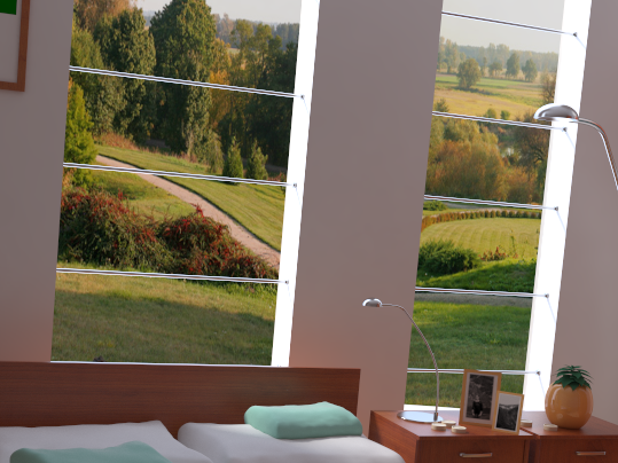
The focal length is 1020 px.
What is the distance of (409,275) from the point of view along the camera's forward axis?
4.03m

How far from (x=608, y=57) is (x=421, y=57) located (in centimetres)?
87

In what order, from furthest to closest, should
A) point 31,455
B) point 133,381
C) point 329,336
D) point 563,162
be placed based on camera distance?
point 563,162, point 329,336, point 133,381, point 31,455

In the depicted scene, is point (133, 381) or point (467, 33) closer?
point (133, 381)

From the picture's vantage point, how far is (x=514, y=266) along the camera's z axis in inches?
242

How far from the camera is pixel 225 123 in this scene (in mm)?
5858

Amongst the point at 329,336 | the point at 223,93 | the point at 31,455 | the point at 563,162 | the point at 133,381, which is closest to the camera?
the point at 31,455

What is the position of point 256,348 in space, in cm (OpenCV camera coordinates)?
(-31, 70, 598)

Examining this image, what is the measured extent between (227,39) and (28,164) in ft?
8.41

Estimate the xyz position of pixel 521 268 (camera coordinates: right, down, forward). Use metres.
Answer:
(1.28, 0.23, 6.15)

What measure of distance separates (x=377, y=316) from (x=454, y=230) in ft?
7.36

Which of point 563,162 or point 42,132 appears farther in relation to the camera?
point 563,162

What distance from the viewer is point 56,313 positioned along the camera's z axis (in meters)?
5.58

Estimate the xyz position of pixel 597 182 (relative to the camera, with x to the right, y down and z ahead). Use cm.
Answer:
(122, -20, 433)

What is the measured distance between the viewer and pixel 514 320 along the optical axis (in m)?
6.16

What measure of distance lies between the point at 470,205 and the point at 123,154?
6.79 ft

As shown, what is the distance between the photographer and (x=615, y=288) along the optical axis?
14.4 feet

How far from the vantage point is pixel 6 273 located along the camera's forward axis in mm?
3465

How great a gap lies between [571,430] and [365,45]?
1.61 metres

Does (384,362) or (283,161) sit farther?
(283,161)

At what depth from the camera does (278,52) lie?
5.92 m

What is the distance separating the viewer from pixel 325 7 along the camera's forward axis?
151 inches

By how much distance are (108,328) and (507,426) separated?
2.90 meters
